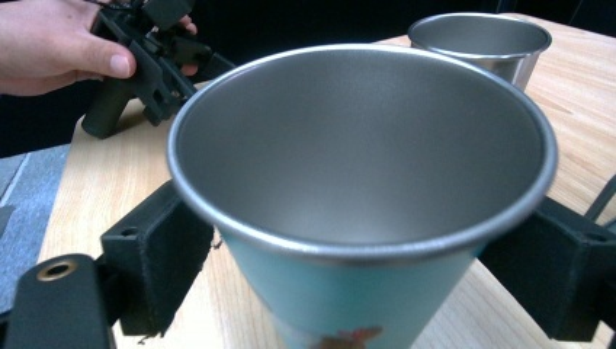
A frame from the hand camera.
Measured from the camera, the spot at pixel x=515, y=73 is 6.7 in away.
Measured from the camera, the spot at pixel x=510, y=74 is 6.7 in away.
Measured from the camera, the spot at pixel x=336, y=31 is 44.0 in away.
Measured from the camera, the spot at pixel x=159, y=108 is 8.6 in away.
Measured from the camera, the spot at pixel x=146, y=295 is 2.5 in away.
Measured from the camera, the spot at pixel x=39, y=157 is 51.4 in away.
